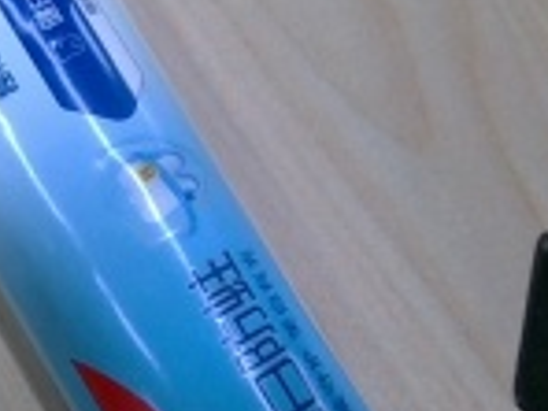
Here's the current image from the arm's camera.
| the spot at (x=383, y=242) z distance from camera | 154 millimeters |
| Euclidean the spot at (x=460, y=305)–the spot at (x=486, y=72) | 47 millimeters |
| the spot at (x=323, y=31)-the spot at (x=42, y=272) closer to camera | the spot at (x=42, y=272) |
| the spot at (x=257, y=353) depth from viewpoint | 108 millimeters |
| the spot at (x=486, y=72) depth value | 167 millimeters |
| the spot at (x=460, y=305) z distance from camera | 155 millimeters |
